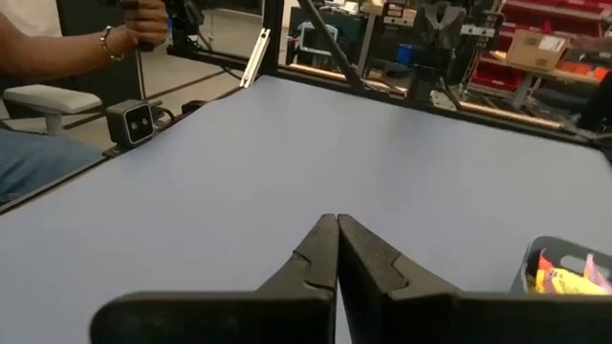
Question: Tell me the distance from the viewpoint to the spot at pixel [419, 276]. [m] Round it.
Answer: about 0.06 m

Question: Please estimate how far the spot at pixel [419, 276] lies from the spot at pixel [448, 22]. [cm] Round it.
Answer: about 51 cm

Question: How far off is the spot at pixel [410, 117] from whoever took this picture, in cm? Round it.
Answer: about 64 cm

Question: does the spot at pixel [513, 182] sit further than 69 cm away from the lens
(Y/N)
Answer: N

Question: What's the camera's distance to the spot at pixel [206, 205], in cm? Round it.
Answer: about 31 cm

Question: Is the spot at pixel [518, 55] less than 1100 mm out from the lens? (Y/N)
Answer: N

